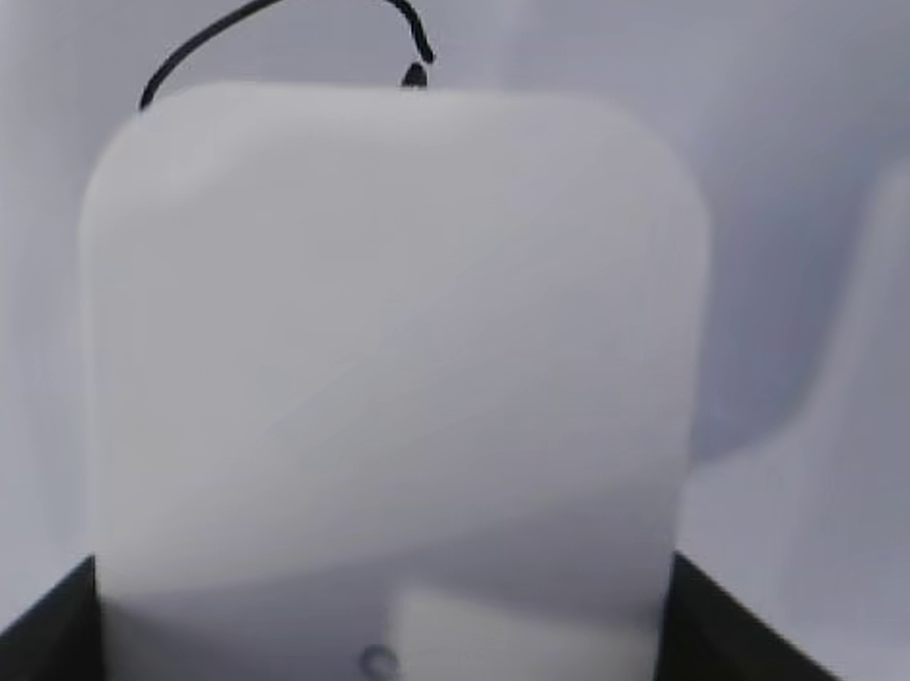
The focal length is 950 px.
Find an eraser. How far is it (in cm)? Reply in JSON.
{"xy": [390, 423], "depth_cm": 10.4}
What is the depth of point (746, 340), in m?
0.216
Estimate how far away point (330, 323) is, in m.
0.102
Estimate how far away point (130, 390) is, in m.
0.103
